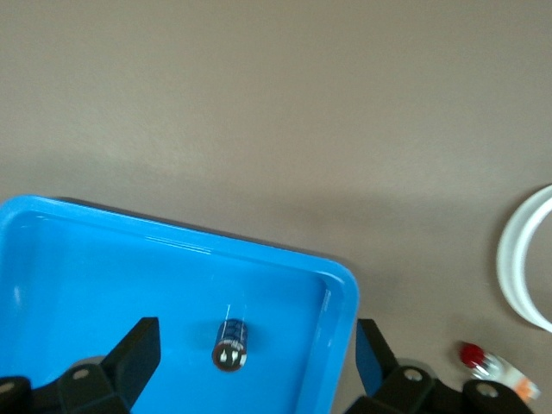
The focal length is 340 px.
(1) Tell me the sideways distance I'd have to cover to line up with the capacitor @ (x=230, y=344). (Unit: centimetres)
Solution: Estimate: 3.1 centimetres left.
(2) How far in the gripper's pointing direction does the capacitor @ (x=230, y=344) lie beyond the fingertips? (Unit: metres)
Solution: Roughly 0.116 metres ahead of the tips.
